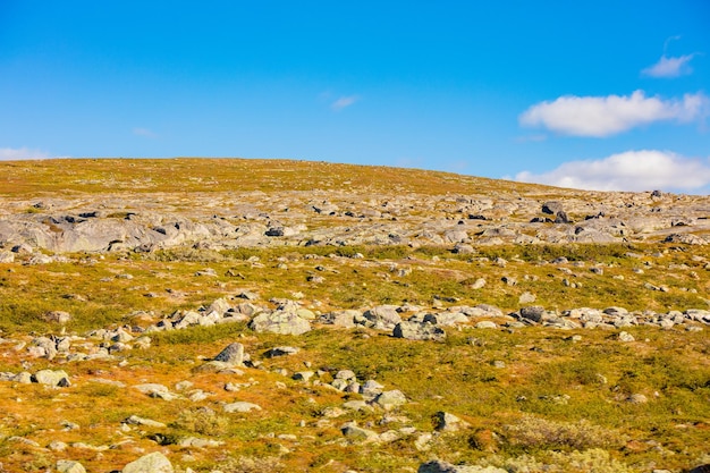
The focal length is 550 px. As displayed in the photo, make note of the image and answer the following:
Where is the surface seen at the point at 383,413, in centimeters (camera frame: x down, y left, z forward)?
(536, -88, 1662)

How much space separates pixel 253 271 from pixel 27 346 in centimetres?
1848

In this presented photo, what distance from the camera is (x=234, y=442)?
45.6 feet

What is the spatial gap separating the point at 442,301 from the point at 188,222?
103 feet

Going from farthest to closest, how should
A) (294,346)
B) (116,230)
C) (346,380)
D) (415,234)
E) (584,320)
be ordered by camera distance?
(415,234), (116,230), (584,320), (294,346), (346,380)

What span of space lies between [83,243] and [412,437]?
1615 inches

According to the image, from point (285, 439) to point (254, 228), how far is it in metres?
47.6

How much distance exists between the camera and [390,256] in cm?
4966

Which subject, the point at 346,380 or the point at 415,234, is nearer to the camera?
the point at 346,380

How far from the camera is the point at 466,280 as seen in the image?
39.6 m

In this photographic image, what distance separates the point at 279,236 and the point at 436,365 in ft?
127

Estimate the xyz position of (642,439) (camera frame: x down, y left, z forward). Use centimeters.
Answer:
(537, -761, 1452)

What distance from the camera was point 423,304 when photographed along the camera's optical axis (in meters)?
33.2

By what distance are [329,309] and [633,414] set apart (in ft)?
55.5

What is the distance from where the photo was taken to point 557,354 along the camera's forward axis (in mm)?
22797

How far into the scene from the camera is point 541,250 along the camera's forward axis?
5253cm

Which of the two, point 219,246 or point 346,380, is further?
point 219,246

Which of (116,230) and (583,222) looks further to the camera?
(583,222)

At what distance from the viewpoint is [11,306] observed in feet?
84.3

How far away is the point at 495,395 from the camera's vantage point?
18.9 metres

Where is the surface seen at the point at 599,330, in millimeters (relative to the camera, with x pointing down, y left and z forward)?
(4609, -11967, 26859)

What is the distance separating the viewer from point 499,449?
13.8 meters

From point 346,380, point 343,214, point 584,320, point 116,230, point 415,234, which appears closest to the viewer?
point 346,380
